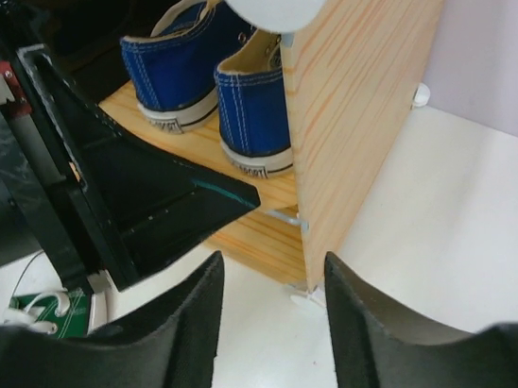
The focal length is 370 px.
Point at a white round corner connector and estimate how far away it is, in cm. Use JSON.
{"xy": [423, 92], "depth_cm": 47.5}
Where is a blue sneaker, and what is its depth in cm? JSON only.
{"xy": [171, 63], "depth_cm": 25.5}
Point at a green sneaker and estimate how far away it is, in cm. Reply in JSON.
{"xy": [62, 313], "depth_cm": 34.0}
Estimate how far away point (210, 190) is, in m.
0.190
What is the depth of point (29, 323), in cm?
32.7
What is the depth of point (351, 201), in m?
0.342
